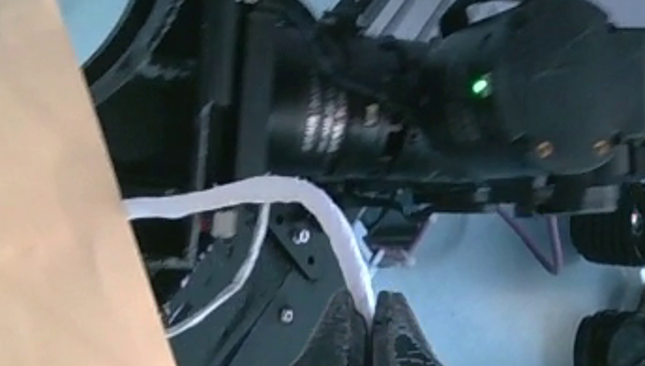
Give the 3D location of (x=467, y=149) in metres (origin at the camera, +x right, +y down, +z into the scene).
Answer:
(0.051, -0.012, 0.276)

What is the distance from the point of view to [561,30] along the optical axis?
248 millimetres

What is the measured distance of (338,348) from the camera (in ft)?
0.359

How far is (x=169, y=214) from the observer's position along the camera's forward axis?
251 mm

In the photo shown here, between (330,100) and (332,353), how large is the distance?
0.606ft

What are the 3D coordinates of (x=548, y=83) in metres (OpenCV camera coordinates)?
(0.071, -0.031, 0.249)

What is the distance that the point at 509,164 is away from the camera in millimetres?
269

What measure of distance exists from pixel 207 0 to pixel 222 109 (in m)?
0.033

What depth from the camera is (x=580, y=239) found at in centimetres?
82.7

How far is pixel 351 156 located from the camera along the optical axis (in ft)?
0.976

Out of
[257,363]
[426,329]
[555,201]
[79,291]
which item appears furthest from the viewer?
[426,329]

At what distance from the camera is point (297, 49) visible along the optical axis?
276 mm

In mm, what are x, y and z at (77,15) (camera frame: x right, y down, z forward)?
(-131, -90, 447)

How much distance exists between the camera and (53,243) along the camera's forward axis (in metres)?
0.195

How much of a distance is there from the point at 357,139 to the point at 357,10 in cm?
34.7

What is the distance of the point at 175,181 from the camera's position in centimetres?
27.0

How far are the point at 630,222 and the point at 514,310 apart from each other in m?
0.153

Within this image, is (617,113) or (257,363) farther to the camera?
(257,363)

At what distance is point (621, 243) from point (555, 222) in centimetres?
6.9

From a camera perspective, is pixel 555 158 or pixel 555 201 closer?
pixel 555 158

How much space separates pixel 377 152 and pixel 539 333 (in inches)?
21.75

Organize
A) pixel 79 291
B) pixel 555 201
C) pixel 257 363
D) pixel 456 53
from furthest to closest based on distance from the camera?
pixel 257 363 → pixel 555 201 → pixel 456 53 → pixel 79 291
